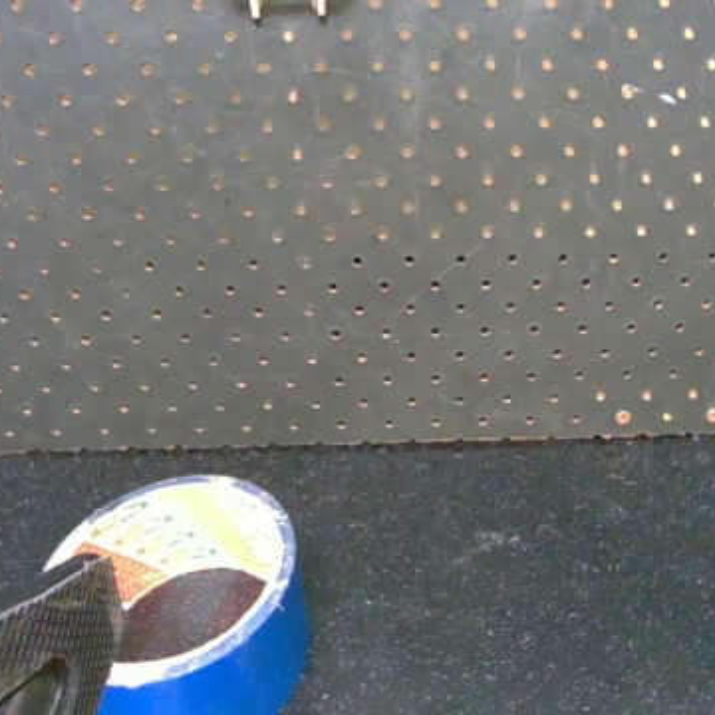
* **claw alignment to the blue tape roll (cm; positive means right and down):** [-6.4, 11.5]
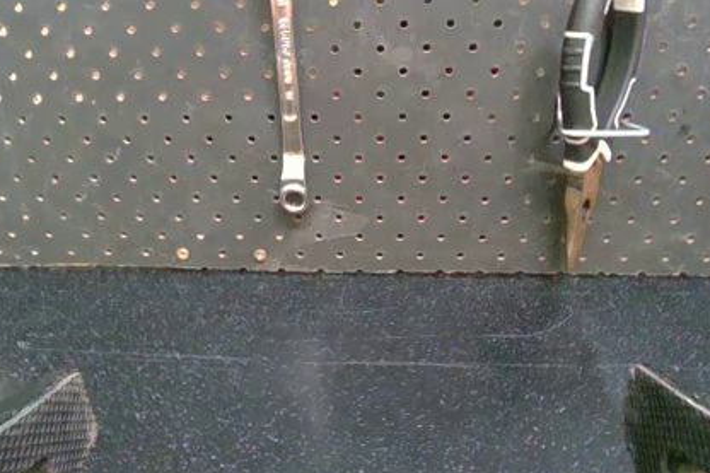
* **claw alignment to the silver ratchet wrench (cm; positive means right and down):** [-4.8, -1.0]
